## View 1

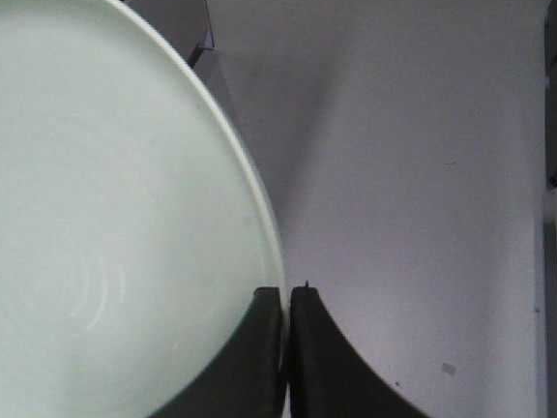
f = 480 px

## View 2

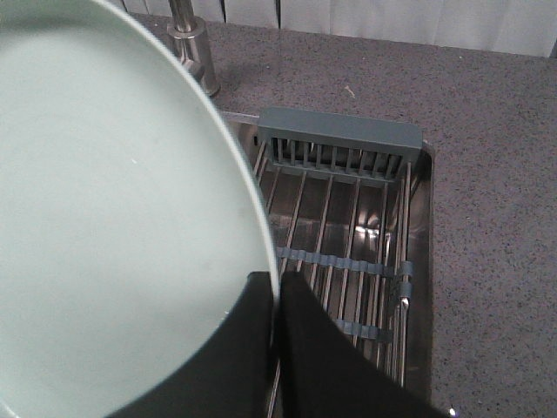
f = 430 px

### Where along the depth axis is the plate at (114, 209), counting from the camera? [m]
0.15

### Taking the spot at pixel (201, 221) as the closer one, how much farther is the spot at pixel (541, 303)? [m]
0.22

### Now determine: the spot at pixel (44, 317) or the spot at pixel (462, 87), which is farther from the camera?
spot at pixel (462, 87)

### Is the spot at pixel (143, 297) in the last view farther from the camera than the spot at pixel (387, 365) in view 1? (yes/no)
No

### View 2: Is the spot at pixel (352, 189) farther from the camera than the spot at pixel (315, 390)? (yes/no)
Yes

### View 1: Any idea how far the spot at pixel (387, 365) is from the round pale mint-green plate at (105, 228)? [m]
1.11

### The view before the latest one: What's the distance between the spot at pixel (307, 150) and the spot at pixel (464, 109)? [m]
0.58

